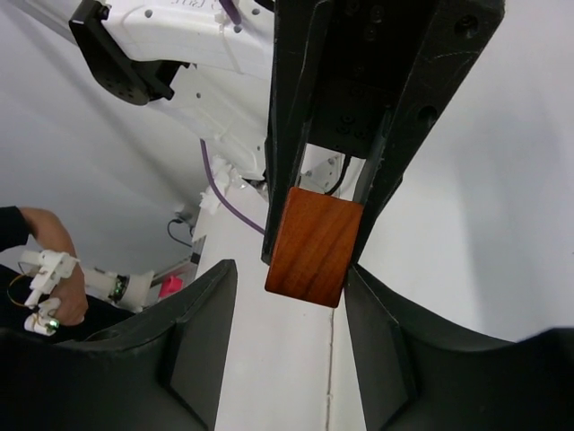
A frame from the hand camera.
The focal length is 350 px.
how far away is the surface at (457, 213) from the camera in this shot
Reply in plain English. Roughly 44.5 centimetres.
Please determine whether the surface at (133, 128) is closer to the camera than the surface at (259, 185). no
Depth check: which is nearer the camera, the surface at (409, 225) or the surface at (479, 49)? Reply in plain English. The surface at (479, 49) is the nearer one.
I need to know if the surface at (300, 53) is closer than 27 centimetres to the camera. yes
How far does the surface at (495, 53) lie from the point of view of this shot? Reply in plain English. About 51.1 centimetres from the camera.
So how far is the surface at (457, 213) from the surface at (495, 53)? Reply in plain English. My estimate is 26.0 centimetres.
